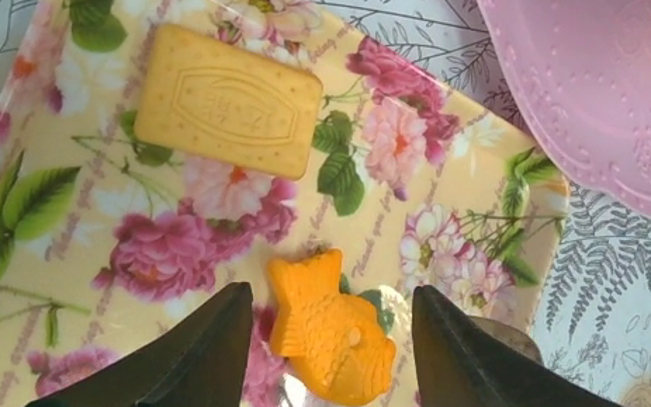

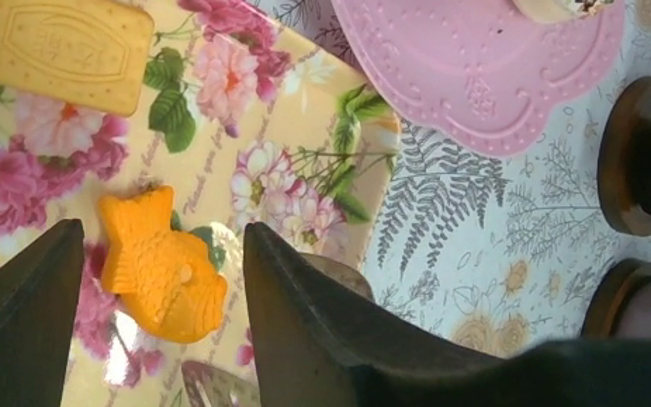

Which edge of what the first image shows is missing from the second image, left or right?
left
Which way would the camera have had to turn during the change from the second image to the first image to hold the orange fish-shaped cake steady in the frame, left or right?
right
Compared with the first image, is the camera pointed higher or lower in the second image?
lower
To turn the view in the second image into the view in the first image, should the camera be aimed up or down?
up
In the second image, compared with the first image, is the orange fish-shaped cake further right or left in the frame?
left
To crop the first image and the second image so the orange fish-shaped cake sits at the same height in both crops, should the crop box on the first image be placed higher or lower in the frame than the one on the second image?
lower
